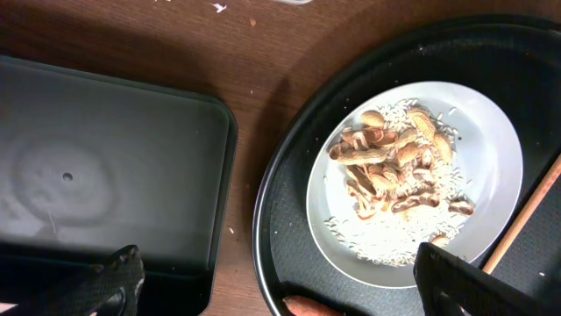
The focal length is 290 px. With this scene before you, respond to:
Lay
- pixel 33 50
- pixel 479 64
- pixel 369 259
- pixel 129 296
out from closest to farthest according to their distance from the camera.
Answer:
pixel 129 296 < pixel 33 50 < pixel 479 64 < pixel 369 259

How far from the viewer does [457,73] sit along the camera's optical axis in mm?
233

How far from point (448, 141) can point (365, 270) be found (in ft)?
0.464

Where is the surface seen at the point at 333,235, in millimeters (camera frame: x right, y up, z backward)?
(48, -71, -262)

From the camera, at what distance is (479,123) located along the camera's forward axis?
240 millimetres

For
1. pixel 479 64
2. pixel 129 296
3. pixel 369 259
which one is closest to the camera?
pixel 129 296

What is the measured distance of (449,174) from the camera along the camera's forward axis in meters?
0.253

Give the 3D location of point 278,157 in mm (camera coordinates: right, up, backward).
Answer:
(-3, 1, -219)

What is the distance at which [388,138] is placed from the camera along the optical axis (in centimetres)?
23.8

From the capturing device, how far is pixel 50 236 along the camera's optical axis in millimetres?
242

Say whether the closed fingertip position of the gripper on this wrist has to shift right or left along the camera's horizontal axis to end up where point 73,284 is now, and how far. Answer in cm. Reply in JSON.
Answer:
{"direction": "left", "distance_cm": 4.8}

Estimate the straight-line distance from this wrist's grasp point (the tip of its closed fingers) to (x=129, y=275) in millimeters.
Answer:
47

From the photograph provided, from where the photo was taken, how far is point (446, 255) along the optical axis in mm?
81

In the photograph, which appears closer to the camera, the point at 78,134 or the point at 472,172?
the point at 78,134

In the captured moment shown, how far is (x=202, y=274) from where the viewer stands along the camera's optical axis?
26.0 cm

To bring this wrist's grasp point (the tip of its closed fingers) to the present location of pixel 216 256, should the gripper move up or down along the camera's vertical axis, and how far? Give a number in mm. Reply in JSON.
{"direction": "down", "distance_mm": 52}

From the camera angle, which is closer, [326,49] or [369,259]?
[326,49]

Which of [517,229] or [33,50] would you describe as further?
[517,229]

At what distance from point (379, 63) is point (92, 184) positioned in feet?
0.827

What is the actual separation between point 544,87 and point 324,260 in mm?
245

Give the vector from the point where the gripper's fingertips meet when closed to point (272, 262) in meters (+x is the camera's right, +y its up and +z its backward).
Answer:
(-0.008, -0.063, -0.169)

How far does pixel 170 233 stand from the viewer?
0.823ft

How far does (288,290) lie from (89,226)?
189 mm

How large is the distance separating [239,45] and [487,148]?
230 millimetres

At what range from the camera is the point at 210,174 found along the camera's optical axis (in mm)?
240

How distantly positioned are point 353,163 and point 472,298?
0.171 m

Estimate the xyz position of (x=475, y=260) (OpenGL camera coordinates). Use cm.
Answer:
(19.7, -10.3, -28.7)
